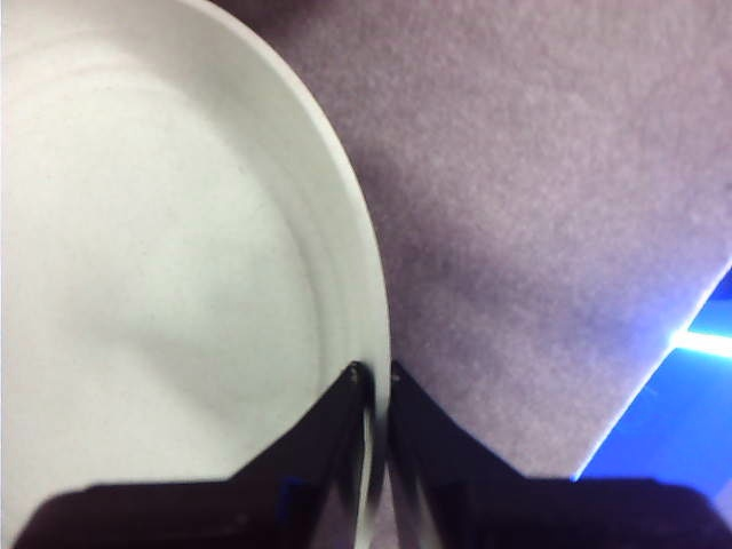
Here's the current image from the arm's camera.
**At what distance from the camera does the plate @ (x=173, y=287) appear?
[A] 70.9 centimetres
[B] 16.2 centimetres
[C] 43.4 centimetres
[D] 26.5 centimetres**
[B]

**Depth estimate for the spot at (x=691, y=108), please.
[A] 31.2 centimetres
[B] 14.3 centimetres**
[B]

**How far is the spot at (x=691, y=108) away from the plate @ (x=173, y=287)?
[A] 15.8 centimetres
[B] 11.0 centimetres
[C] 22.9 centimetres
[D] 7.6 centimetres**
[A]

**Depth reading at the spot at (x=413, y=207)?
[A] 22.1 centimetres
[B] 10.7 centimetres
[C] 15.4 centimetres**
[C]

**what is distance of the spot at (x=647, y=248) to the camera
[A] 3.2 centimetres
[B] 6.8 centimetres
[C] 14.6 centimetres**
[C]

